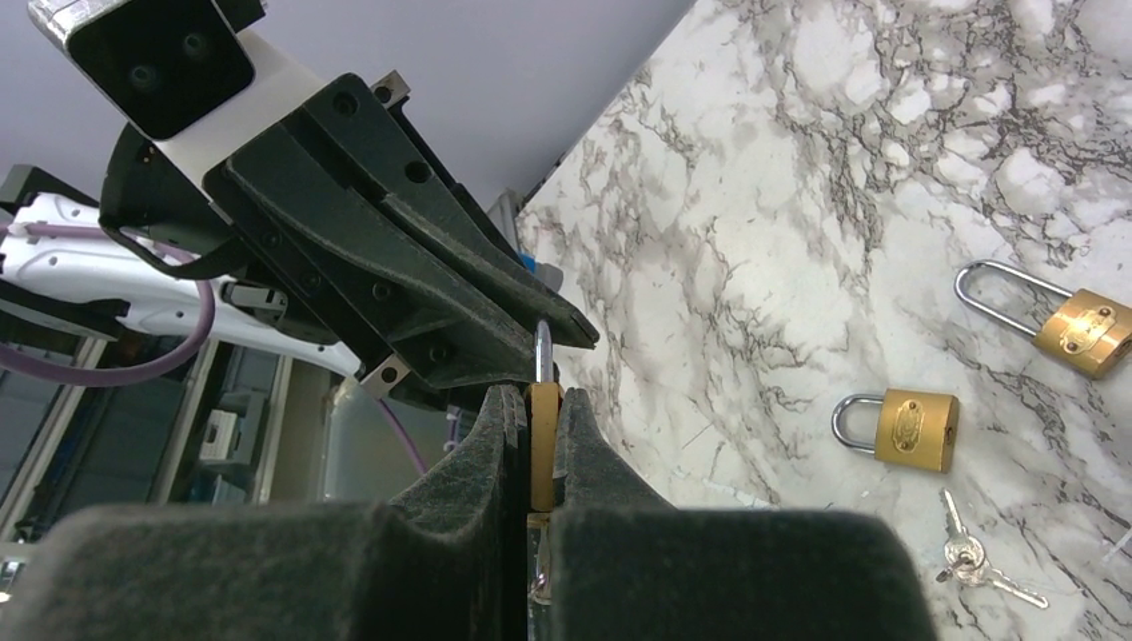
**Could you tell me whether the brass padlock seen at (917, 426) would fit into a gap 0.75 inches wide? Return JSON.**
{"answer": false}

